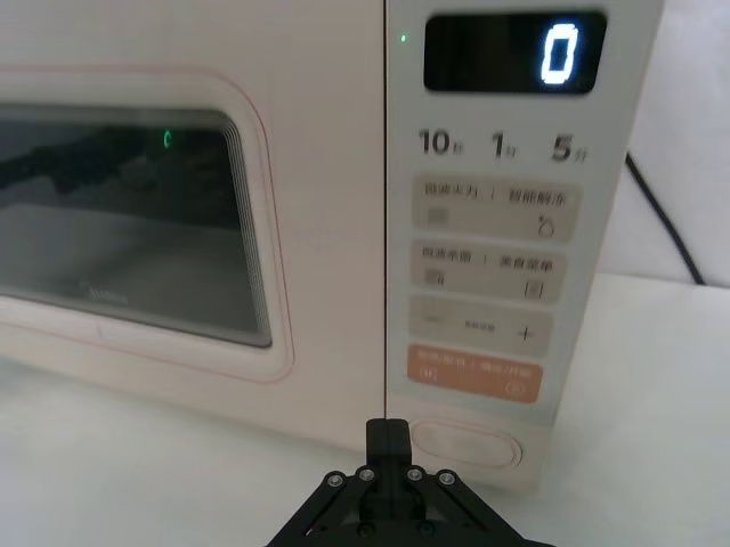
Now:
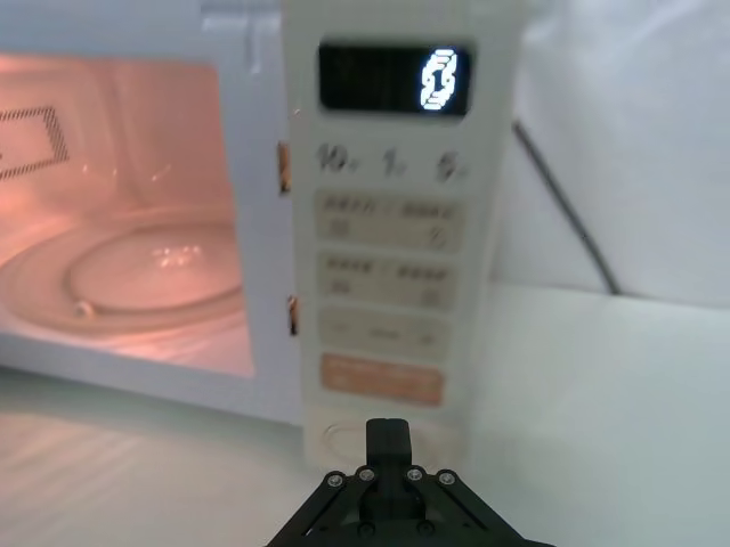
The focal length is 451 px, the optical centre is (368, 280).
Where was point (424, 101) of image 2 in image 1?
[545, 75]
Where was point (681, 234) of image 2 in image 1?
out of view
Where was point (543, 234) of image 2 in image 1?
[621, 221]
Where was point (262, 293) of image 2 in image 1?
[351, 282]
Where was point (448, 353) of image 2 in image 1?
[548, 348]
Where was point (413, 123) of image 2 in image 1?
[529, 100]
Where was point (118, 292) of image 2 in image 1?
hidden
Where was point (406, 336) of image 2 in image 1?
[503, 329]
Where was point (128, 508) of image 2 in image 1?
[211, 491]
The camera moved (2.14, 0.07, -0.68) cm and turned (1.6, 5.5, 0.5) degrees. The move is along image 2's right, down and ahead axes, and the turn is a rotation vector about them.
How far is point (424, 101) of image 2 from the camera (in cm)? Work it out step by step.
Same point in image 1: (545, 75)
Lens distortion: small
Corrected for the turn = (545, 75) rotated by (-1.6, -5.5, -0.5) degrees = (493, 95)
Parallax in x = 493 - 424 = 69 px
Pixels from centre = 493 - 368 = 125 px
Depth = (focal length * move right - pixels from centre * move ahead) / parallax = (451 * 2.14 - 125 * (-0.68)) / 69 = (965.14 - (-85)) / 69 = 1050.14 / 69 = 15.2 cm
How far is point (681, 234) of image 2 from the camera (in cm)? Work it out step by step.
Same point in image 1: out of view, so can't triangulate
Estimated depth ~ 42.7 cm
